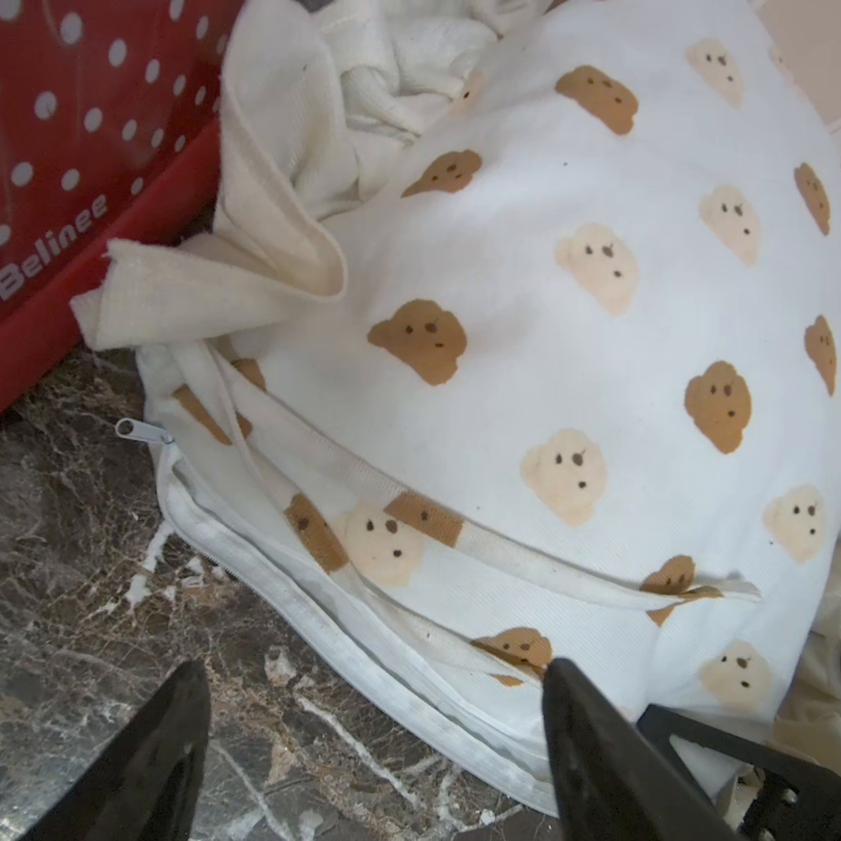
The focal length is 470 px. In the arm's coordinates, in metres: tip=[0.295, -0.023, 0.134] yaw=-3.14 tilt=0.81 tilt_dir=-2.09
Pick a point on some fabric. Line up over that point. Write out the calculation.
Fabric: pixel (512, 415)
Spot straight below the gripper: (241, 602)
Offset right in the image: about 0.072 m
Offset up in the image: about 0.066 m
Image right, in the arm's axes = (cos(yaw), sin(yaw)) = (cos(-3.14), sin(-3.14)) = (-1.000, -0.002)
Image up, in the arm's axes = (-sin(yaw), cos(yaw)) = (0.002, -1.000)
Move = offset right * image right + offset up * image up = 0.072 * (-1.000, -0.002) + 0.066 * (0.002, -1.000) = (-0.072, -0.066) m
New position = tip + move = (0.295, -0.023) + (-0.072, -0.066) = (0.223, -0.089) m
Length of the move = sqrt((-0.072)^2 + (-0.066)^2) = 0.098 m
Lined up before moving (within 0.02 m)? 0.098 >= 0.02, so no
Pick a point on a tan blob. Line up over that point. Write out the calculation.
Tan blob: pixel (718, 401)
Spot straight below the gripper: (241, 602)
Offset right in the image: about 0.168 m
Offset up in the image: about 0.078 m
Image right, in the arm's axes = (cos(yaw), sin(yaw)) = (cos(-3.14), sin(-3.14)) = (-1.000, -0.002)
Image up, in the arm's axes = (-sin(yaw), cos(yaw)) = (0.002, -1.000)
Move = offset right * image right + offset up * image up = 0.168 * (-1.000, -0.002) + 0.078 * (0.002, -1.000) = (-0.168, -0.078) m
New position = tip + move = (0.295, -0.023) + (-0.168, -0.078) = (0.127, -0.101) m
Length of the move = sqrt((-0.168)^2 + (-0.078)^2) = 0.185 m
Lined up before moving (within 0.02 m)? 0.185 >= 0.02, so no
